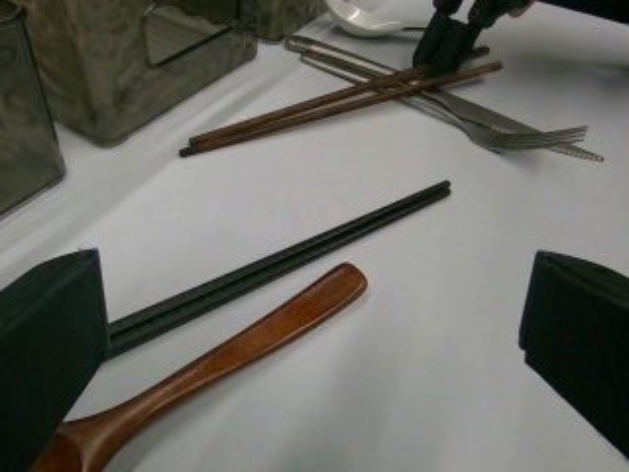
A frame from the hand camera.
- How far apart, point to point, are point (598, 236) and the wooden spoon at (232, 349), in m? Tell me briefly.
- Straight-line distance, point (598, 236) to the wooden spoon at (232, 349): 0.204 meters.
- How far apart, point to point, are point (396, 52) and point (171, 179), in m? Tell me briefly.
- Straight-line distance, point (396, 52) to point (171, 179): 0.229 meters.
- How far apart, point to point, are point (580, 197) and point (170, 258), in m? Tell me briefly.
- Straight-line distance, point (580, 197) to point (170, 258): 0.233 meters.
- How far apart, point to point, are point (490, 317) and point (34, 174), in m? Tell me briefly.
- Straight-line distance, point (490, 317) to point (34, 174): 0.211 meters.
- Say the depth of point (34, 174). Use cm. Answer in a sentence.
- The depth of point (34, 174) is 18.0 centimeters.
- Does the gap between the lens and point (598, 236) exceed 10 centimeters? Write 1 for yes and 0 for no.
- 1
